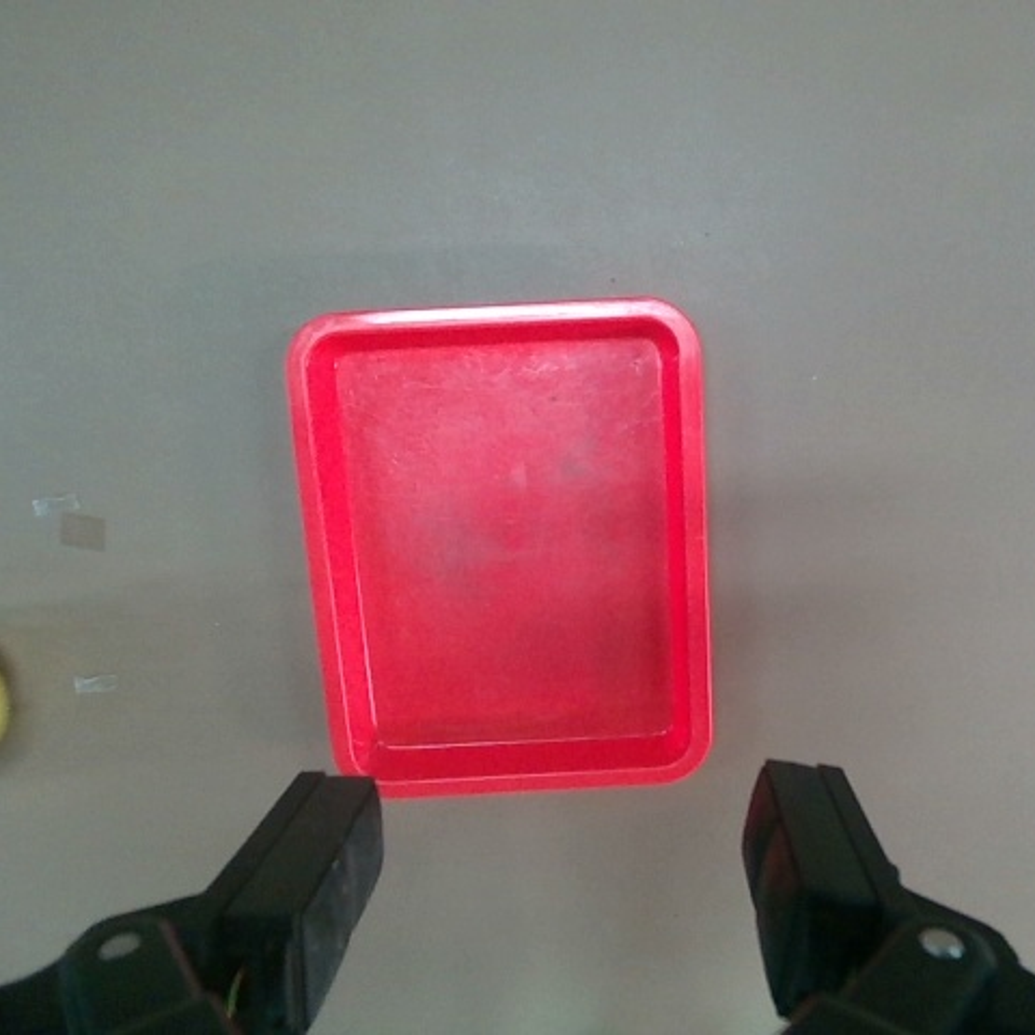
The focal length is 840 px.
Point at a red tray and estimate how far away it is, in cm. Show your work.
Position in the image: (501, 458)
Edge pixels: (490, 306), (515, 788)
Size in the image = sqrt((515 - 490)^2 + (788 - 306)^2) = 483 px
Actual size ≈ 33.1 cm
Depth = focal length * actual size / size in the image = 840 * 33.1 / 483 = 57.6 cm
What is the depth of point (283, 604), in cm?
58.8
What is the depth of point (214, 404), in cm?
56.1
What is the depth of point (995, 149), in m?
0.54
